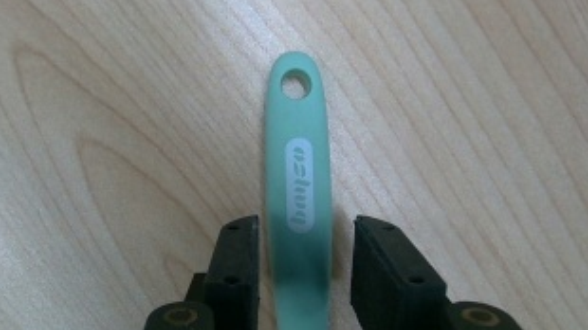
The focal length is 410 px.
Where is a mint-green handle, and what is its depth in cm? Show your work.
Position in the image: (296, 141)
Edges: (270, 252), (330, 252)
Span in pixels = 330 - 270 = 60 px
Actual span ≈ 1.4 cm
Depth = focal length * actual span / span in pixels = 410 * 1.4 / 60 = 9.6 cm
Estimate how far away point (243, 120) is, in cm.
11.3
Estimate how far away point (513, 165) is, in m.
0.119
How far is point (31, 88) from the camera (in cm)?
10.9
